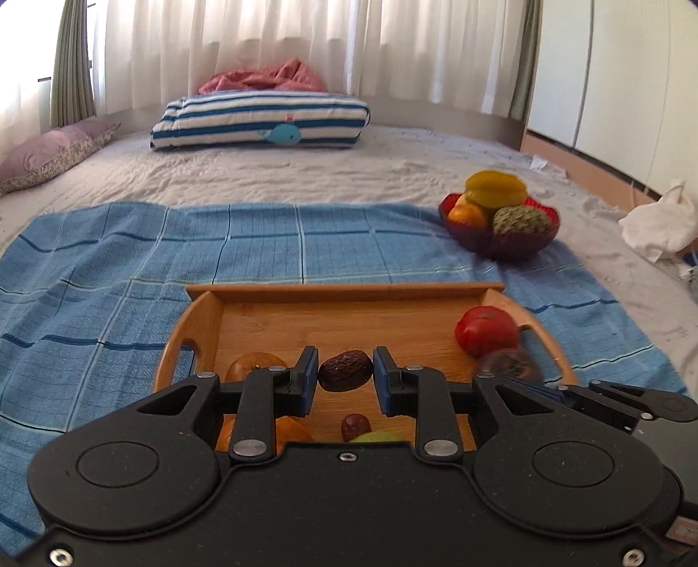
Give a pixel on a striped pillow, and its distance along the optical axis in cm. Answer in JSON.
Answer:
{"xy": [261, 122], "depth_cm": 88.2}

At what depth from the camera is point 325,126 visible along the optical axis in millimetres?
913

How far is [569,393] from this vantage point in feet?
0.507

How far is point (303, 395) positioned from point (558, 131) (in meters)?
1.547

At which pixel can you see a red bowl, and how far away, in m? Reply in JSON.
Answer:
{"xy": [502, 242], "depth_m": 0.452}

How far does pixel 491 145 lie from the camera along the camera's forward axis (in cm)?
136.9

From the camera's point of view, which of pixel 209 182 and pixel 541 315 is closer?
pixel 541 315

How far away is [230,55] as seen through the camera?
1.176 metres

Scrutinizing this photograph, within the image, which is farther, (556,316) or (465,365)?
(556,316)

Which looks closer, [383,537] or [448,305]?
[383,537]

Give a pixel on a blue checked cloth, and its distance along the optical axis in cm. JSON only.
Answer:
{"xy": [130, 262], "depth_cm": 37.8}

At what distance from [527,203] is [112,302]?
66.4 cm

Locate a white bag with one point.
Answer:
(663, 223)

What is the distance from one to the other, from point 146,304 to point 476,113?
5.614 feet

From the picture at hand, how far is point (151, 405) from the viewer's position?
0.072 metres

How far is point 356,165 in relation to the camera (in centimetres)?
82.1

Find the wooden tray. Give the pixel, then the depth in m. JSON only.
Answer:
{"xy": [340, 291], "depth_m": 0.350}

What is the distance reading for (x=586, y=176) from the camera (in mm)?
1010

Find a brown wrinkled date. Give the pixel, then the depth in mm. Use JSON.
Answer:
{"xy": [344, 370], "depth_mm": 135}

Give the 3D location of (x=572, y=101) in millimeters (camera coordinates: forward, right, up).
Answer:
(987, 945, 732)

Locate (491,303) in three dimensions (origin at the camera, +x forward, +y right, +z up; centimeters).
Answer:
(36.3, 17.1, -3.5)

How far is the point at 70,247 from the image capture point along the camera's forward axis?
371mm

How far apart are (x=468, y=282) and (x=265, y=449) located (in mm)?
364
